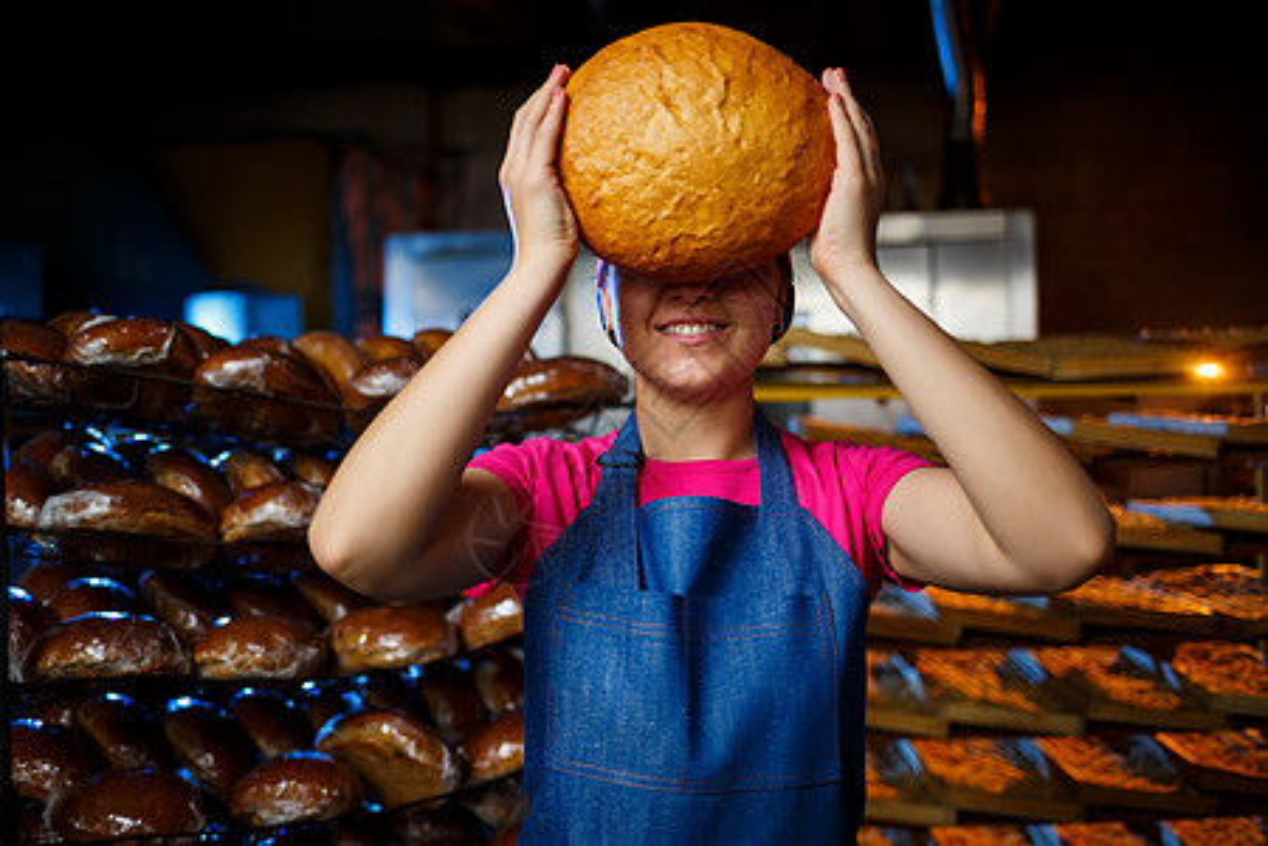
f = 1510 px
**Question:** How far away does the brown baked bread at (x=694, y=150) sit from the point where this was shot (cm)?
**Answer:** 124.1 centimetres

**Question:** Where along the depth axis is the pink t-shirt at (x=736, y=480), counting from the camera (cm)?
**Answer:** 141.5 centimetres

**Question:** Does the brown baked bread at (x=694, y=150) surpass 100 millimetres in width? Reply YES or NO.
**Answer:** YES

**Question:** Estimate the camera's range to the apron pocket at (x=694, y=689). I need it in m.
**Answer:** 1.316 metres

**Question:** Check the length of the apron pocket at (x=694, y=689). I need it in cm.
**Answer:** 24.9 centimetres

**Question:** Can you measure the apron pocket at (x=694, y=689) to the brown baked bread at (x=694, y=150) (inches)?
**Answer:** 18.2 inches

